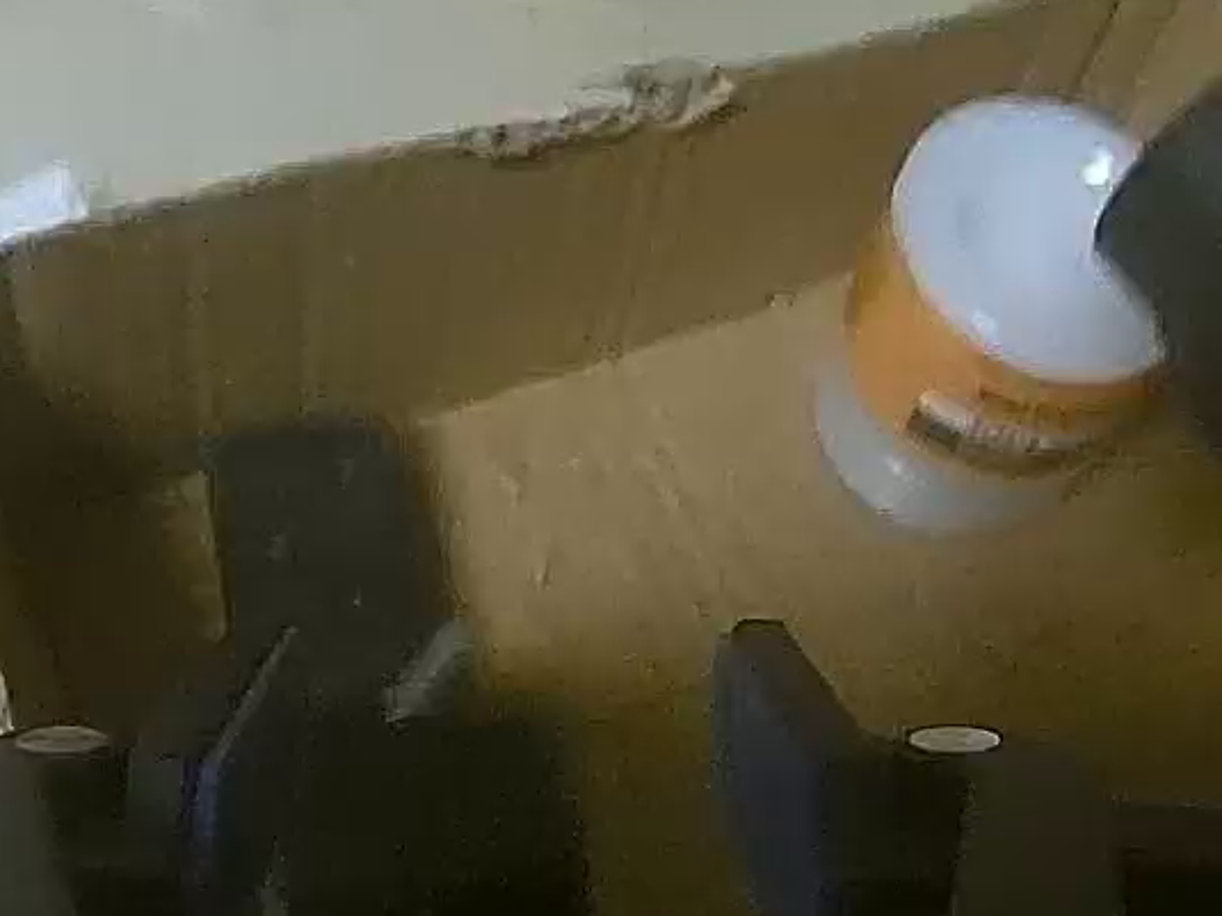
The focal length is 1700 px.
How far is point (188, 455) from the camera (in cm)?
27.2
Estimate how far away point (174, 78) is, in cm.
34.1
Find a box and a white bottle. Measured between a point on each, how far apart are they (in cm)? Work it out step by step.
Box: at (585, 314), depth ≈ 29.1 cm
White bottle: at (990, 355), depth ≈ 24.9 cm
Difference across the image ≈ 6.0 cm
Depth difference = 29.1 − 24.9 = 4.2 cm
Distance = √(difference across the image² + depth difference²) = √(6.0² + 4.2²) = 7.3 cm
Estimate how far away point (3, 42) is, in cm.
34.1
